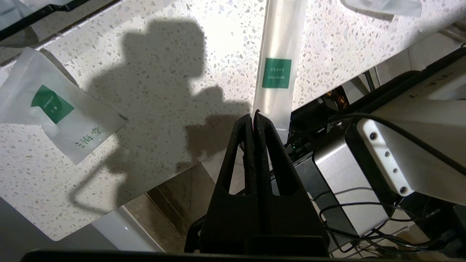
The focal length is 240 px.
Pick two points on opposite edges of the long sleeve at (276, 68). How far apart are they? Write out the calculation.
Real size ~ 3.8 cm
Edges: (259, 66), (296, 72)
Size in pixels = sqrt((296 - 259)**2 + (72 - 66)**2) = 37 px
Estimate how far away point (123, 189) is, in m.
0.259
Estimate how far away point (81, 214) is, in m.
0.262
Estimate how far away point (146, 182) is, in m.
0.260
